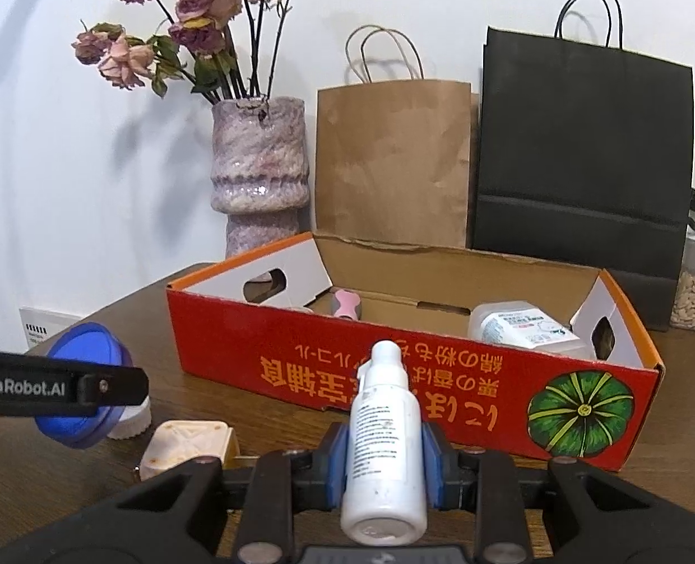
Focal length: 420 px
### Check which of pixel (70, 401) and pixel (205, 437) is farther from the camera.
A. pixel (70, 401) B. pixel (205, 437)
B

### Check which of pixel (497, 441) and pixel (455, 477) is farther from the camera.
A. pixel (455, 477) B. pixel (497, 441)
B

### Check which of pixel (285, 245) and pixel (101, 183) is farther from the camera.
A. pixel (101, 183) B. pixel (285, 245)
A

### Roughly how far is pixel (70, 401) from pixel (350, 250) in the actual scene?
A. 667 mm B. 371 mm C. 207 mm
B

